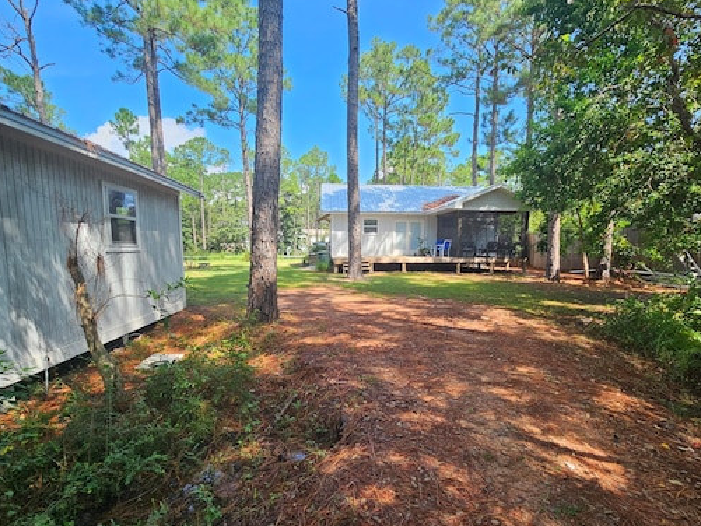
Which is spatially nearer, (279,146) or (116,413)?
(116,413)

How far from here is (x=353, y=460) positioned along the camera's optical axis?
2.46 metres

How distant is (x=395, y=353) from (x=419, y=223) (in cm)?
1428

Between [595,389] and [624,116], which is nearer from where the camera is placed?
[595,389]

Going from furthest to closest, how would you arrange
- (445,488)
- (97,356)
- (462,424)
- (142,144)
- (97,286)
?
(142,144) > (97,286) > (97,356) > (462,424) > (445,488)

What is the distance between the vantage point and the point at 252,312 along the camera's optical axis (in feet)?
19.4

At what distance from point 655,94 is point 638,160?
1.12 metres

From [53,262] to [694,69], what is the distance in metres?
8.04

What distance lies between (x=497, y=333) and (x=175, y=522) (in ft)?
15.6

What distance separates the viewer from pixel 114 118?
32919mm

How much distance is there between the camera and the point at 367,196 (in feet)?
64.0

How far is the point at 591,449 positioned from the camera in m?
2.55

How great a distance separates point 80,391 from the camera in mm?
3459

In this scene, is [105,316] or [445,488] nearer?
[445,488]

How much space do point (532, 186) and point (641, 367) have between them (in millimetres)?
4911

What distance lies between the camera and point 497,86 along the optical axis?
20210mm

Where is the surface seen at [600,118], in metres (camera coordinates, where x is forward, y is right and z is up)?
(5.92, 3.96, 2.26)

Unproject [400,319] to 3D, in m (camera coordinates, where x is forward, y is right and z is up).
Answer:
(6.59, 0.91, -1.03)

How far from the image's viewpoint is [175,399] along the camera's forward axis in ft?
11.1

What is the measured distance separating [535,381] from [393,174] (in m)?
31.5

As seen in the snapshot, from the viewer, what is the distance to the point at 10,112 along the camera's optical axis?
12.4 feet

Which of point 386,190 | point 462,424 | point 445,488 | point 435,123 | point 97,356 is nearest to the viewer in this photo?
point 445,488

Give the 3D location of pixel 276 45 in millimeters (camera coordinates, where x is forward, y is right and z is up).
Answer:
(5922, -1107, 3265)
